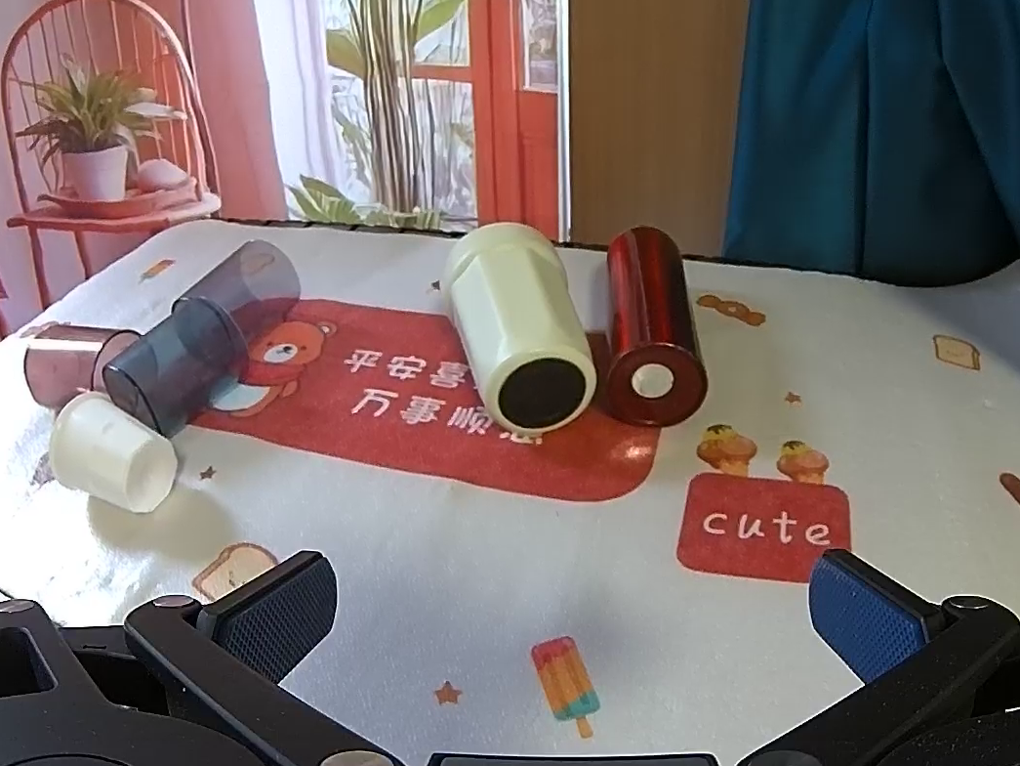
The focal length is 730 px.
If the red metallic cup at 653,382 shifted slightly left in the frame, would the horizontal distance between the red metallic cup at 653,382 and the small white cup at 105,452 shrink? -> yes
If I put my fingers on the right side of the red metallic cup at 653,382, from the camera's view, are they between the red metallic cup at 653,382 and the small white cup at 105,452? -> no
